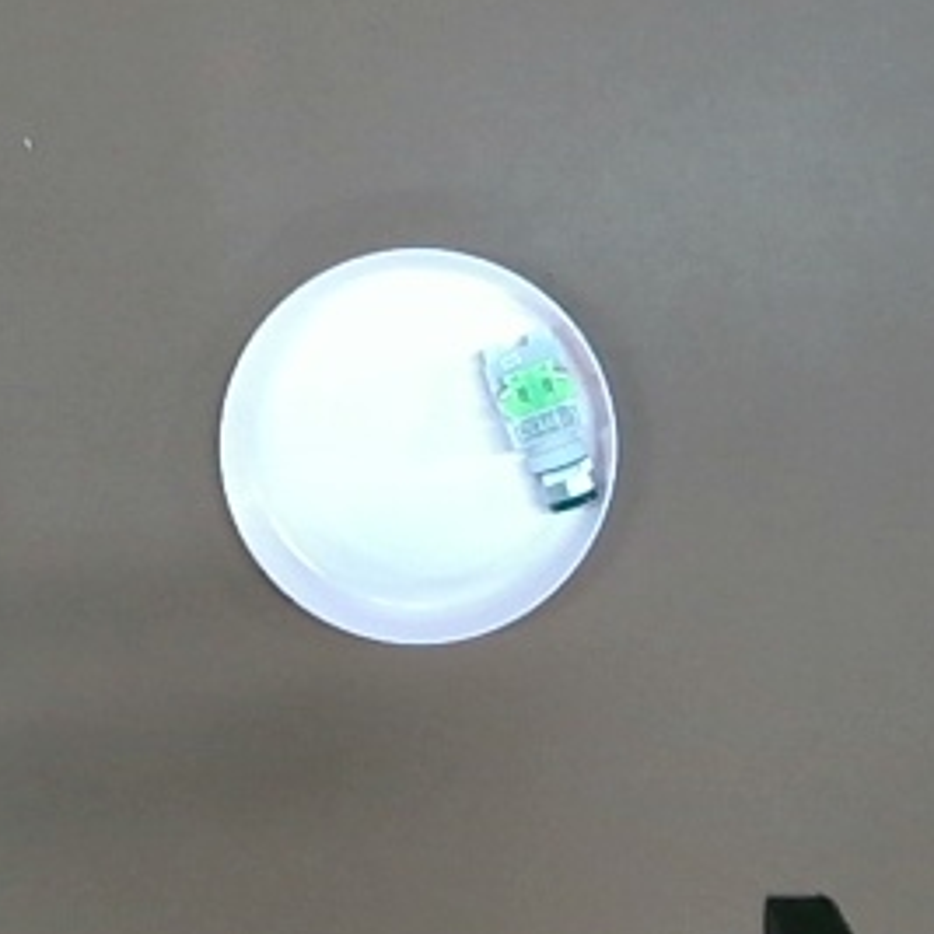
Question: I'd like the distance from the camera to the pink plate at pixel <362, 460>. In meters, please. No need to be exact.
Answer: ~0.64 m.

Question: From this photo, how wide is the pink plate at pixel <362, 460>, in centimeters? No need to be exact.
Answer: ~19 cm.

